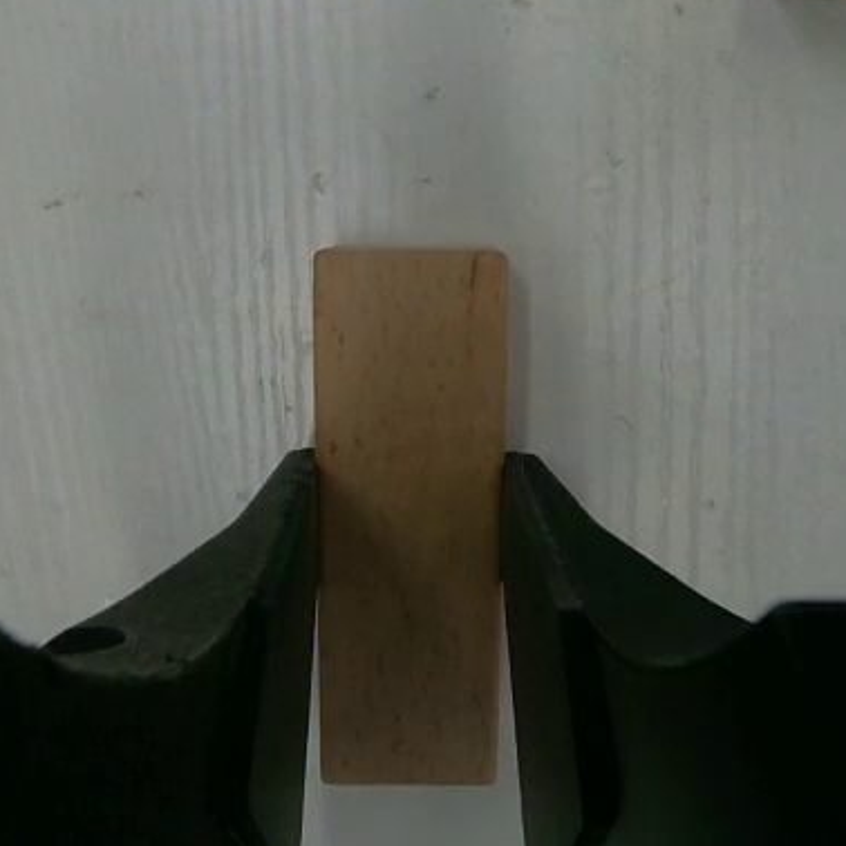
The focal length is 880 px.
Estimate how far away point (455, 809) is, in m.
0.160
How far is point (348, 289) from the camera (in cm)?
13.3
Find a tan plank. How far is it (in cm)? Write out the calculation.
Position in the image: (412, 325)
Edges: (410, 251), (410, 782)
Size in pixels = 782 - 251 = 531 px
Physical size ≈ 8.6 cm
Distance from the camera = focal length * physical size / size in pixels = 880 * 8.6 / 531 = 14.3 cm
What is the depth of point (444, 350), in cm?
13.4
